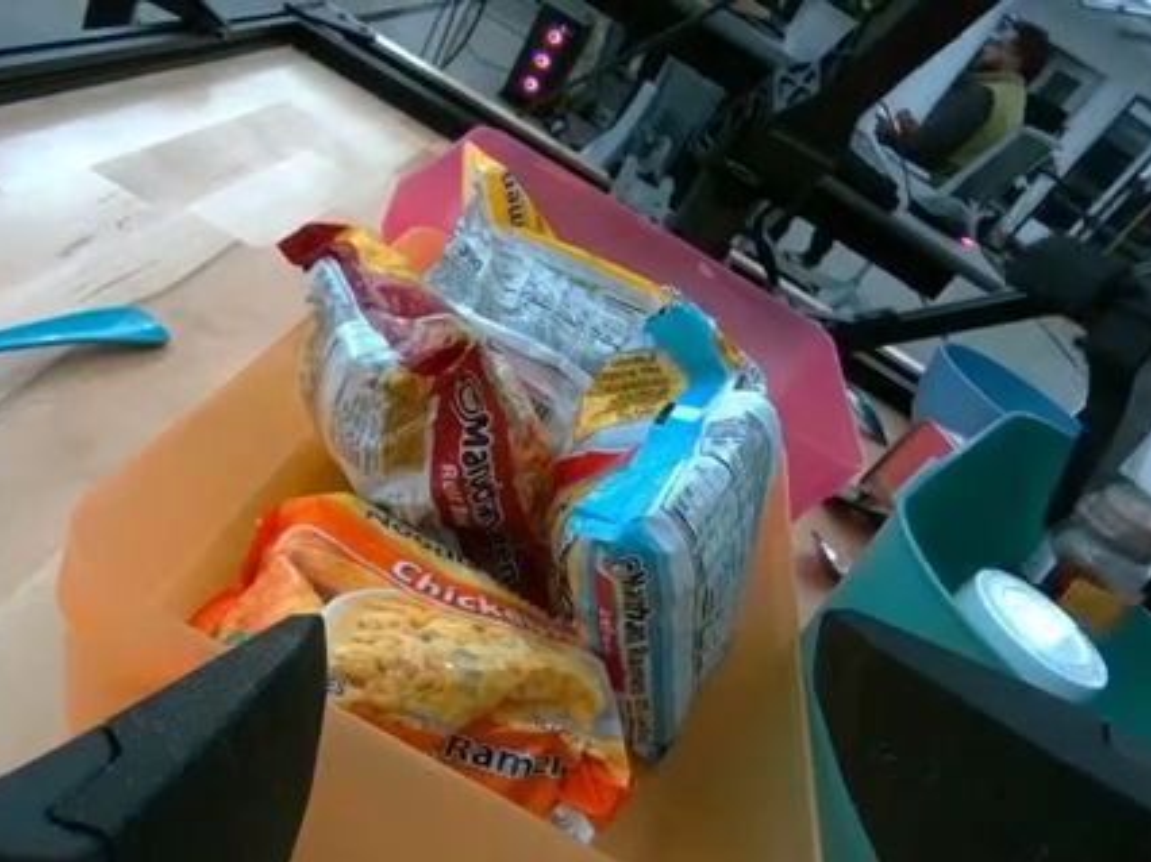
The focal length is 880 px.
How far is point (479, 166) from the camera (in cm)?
34.5
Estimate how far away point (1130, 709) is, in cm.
38.2
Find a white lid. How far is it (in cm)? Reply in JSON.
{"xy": [1041, 647], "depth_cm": 24.7}
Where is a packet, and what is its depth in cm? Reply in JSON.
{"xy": [466, 674], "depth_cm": 21.7}
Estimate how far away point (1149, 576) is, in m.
0.33
